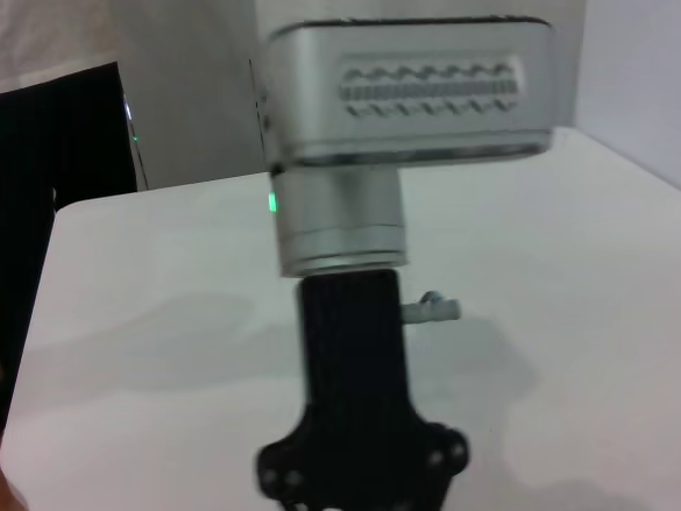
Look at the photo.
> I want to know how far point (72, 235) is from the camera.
Approximately 676 mm.
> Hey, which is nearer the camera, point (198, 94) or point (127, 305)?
Point (127, 305).
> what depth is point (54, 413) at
Approximately 460 mm.
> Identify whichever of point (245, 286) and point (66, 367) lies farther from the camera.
Point (245, 286).
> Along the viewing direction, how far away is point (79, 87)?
Approximately 1500 mm.
